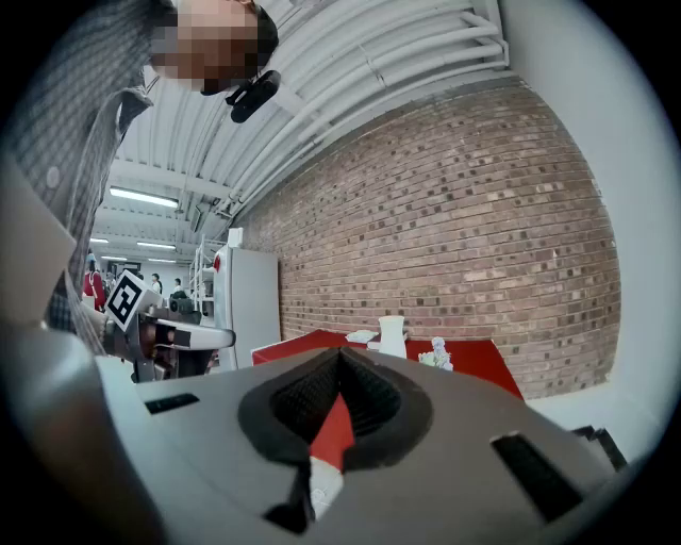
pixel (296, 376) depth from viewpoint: 6.5 centimeters.
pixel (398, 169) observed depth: 97.0 centimeters.
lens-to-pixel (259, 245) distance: 210.7 centimeters.
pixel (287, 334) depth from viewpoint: 160.2 centimeters.
